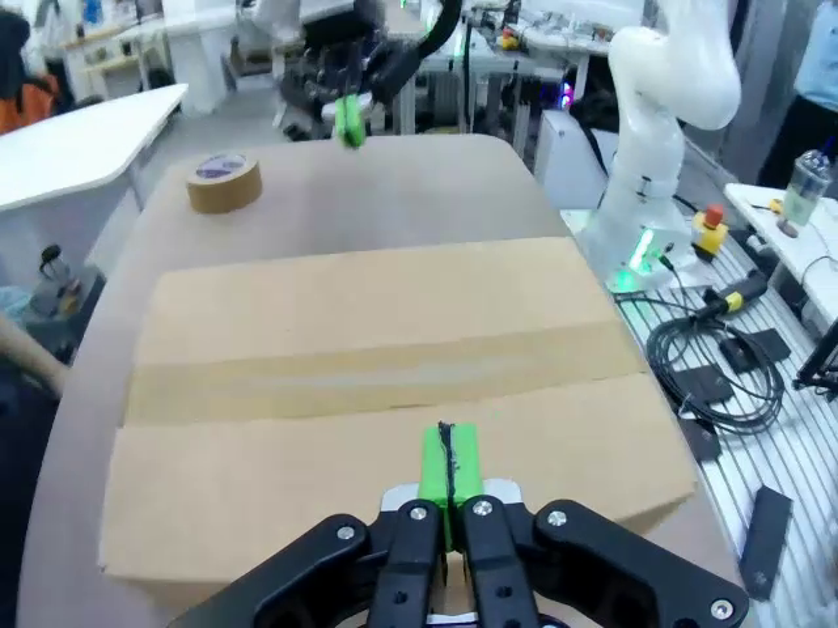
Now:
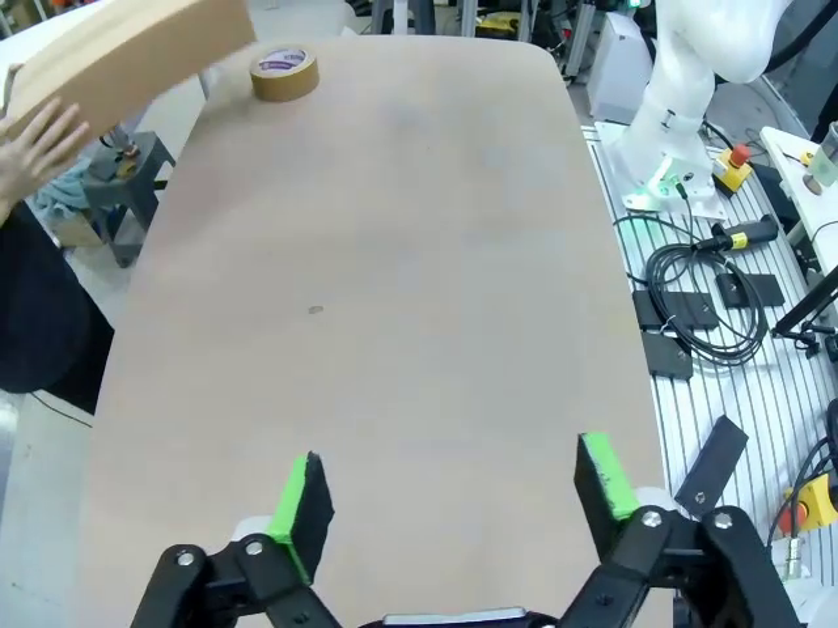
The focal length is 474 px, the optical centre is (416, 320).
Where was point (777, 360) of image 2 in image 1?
[799, 414]
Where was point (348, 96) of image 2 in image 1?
[297, 201]
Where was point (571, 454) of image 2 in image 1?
hidden
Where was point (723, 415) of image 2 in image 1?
[761, 486]
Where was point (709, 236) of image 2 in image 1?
[701, 304]
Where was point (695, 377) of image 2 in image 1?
[724, 454]
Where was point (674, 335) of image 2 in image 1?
[693, 416]
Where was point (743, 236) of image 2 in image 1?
[736, 295]
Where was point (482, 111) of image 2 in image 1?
[447, 204]
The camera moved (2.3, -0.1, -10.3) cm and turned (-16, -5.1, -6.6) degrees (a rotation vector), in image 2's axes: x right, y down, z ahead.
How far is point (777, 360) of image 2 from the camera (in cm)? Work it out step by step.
Match in image 1: (799, 414)
Lens distortion: too large to triangulate
Depth by eye ≈ 63.2 cm
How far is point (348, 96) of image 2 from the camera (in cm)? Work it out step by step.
Match in image 1: (297, 201)
Lens distortion: too large to triangulate
Depth by eye ≈ 67.4 cm
